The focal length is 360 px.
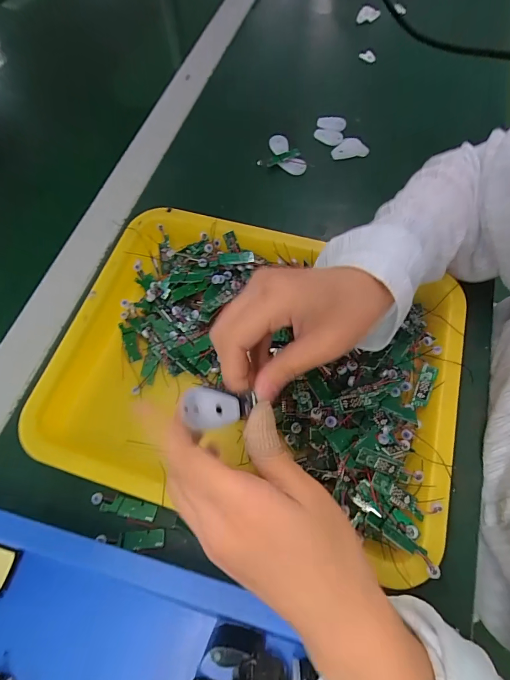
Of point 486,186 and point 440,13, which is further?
point 440,13

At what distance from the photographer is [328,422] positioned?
0.862 feet

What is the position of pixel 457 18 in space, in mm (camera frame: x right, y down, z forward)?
(377, -600, 664)

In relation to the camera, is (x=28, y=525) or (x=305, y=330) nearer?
(x=305, y=330)

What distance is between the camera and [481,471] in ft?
0.930

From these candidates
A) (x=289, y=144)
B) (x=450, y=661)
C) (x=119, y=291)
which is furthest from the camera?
(x=289, y=144)

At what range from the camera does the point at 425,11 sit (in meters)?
0.605

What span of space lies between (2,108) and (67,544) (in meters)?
1.578

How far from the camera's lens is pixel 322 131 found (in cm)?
45.3

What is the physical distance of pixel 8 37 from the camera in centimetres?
109.0

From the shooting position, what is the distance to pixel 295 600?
0.540 ft

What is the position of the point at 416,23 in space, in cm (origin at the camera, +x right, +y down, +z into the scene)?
(27.5, -54.1, 60.8)

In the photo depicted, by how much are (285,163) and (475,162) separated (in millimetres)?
214

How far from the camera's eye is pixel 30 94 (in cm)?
124.2

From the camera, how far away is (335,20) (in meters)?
0.656

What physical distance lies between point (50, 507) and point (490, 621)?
0.376 metres

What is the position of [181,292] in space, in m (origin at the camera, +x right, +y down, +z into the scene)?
(-0.071, -0.045, 0.342)

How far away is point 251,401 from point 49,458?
18.4 centimetres

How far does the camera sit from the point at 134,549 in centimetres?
27.2

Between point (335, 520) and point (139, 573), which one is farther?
point (139, 573)

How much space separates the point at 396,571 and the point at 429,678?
85mm

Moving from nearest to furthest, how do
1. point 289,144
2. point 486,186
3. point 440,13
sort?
point 486,186 → point 289,144 → point 440,13

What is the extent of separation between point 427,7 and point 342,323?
730mm
